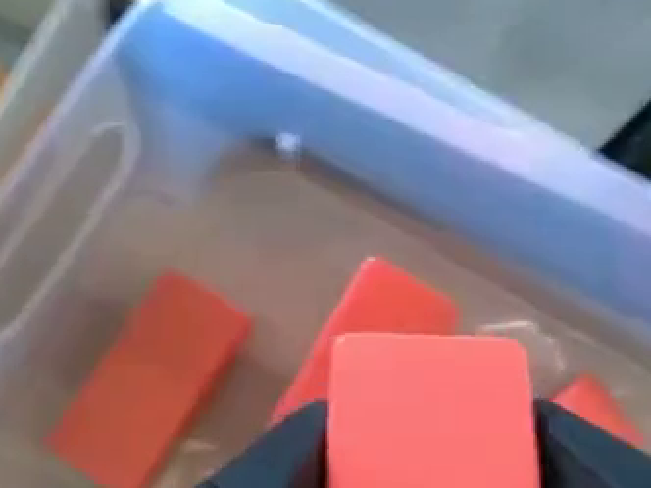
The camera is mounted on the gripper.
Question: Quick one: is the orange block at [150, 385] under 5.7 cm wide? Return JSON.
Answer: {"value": true}

